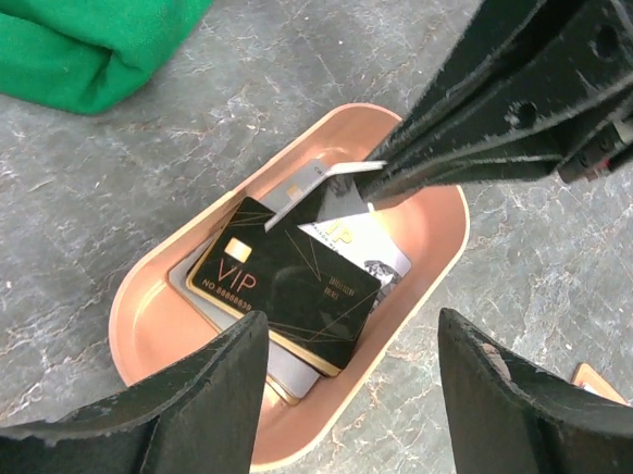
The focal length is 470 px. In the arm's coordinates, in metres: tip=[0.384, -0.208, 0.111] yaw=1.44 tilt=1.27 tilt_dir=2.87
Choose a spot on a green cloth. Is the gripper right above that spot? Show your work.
Green cloth: at (66, 53)
Where the gripper would land: (270, 363)
Offset right in the image ≈ -0.109 m
Offset up in the image ≈ 0.126 m
Image right, in the arm's axes = (cos(yaw), sin(yaw)) = (cos(1.44), sin(1.44)) = (0.130, 0.991)
Image up, in the arm's axes = (-sin(yaw), cos(yaw)) = (-0.991, 0.130)
Move = offset right · image right + offset up · image up = -0.109 · (0.130, 0.991) + 0.126 · (-0.991, 0.130) = (-0.139, -0.092) m
New position = tip + move = (0.384, -0.208) + (-0.139, -0.092) = (0.245, -0.300) m
Distance to move = √((-0.139)² + (-0.092)²) = 0.167 m
Lined up (within 0.02 m)? 0.167 ≥ 0.02, so no
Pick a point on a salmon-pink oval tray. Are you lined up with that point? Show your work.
Salmon-pink oval tray: at (159, 331)
Where the gripper would land: (270, 363)
Offset right in the image ≈ -0.054 m
Offset up in the image ≈ 0.010 m
Image right, in the arm's axes = (cos(yaw), sin(yaw)) = (cos(1.44), sin(1.44)) = (0.130, 0.991)
Image up, in the arm's axes = (-sin(yaw), cos(yaw)) = (-0.991, 0.130)
Move = offset right · image right + offset up · image up = -0.054 · (0.130, 0.991) + 0.010 · (-0.991, 0.130) = (-0.017, -0.052) m
New position = tip + move = (0.384, -0.208) + (-0.017, -0.052) = (0.367, -0.260) m
Distance to move = √((-0.017)² + (-0.052)²) = 0.055 m
Lined up (within 0.02 m)? 0.055 ≥ 0.02, so no
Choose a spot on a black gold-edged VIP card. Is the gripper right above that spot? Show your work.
Black gold-edged VIP card: at (274, 272)
Where the gripper would land: (270, 363)
Offset right in the image ≈ -0.005 m
Offset up in the image ≈ 0.041 m
Image right, in the arm's axes = (cos(yaw), sin(yaw)) = (cos(1.44), sin(1.44)) = (0.130, 0.991)
Image up, in the arm's axes = (-sin(yaw), cos(yaw)) = (-0.991, 0.130)
Move = offset right · image right + offset up · image up = -0.005 · (0.130, 0.991) + 0.041 · (-0.991, 0.130) = (-0.041, 0.000) m
New position = tip + move = (0.384, -0.208) + (-0.041, 0.000) = (0.343, -0.208) m
Distance to move = √((-0.041)² + 0.000²) = 0.041 m
Lined up (within 0.02 m)? 0.041 ≥ 0.02, so no
